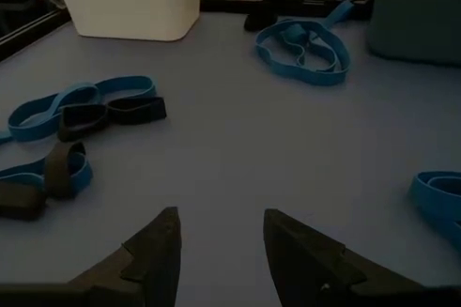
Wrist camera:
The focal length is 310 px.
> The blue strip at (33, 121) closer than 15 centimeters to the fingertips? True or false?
False.
